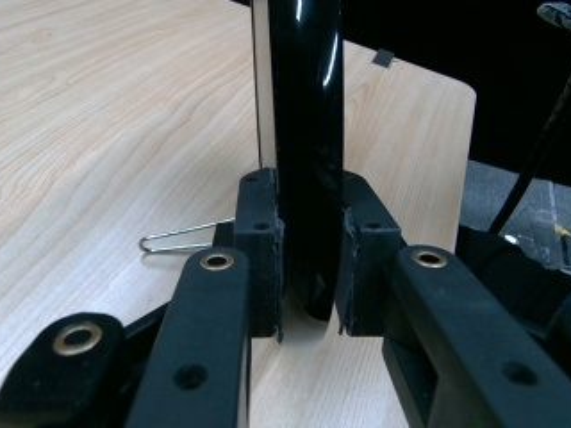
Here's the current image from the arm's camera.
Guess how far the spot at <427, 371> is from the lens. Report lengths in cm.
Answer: 7.3
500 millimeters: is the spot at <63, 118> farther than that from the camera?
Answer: No.
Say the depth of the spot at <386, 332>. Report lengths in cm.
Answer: 8.5
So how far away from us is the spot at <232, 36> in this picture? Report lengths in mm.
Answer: 437
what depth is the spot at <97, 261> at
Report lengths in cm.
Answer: 21.2
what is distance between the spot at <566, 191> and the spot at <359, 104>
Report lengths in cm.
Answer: 139.8
